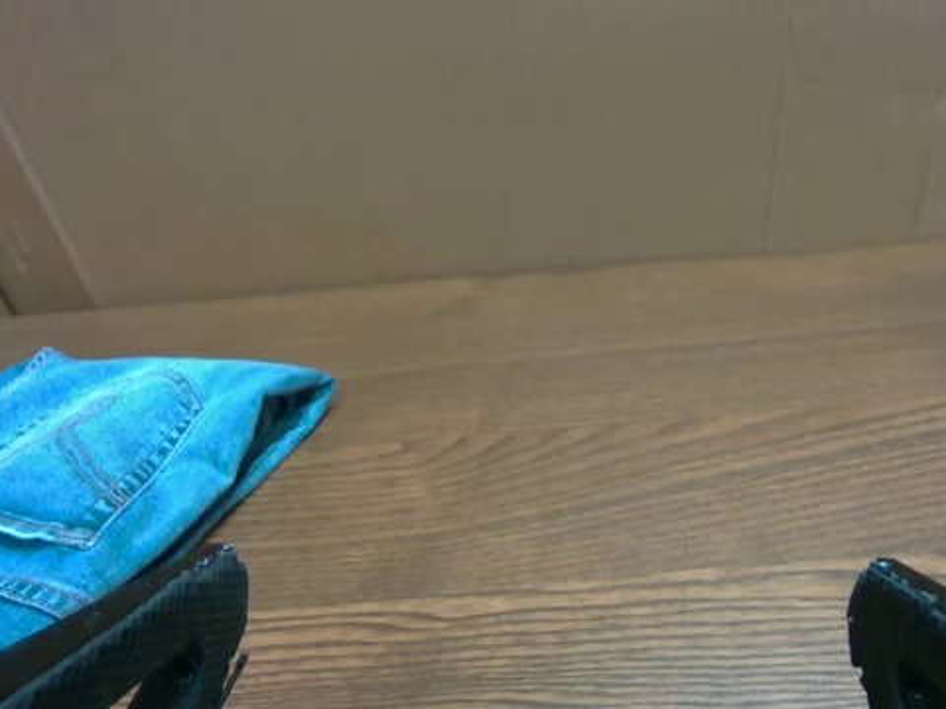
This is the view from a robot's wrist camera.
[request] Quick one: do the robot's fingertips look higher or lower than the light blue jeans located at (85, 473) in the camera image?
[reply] In the camera image, the robot's fingertips appear lower than the light blue jeans located at (85, 473).
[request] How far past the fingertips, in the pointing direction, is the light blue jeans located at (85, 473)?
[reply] 192 millimetres along the approach axis.
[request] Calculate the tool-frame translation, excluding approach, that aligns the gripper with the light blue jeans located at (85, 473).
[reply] Go 238 millimetres to the left and 124 millimetres down.
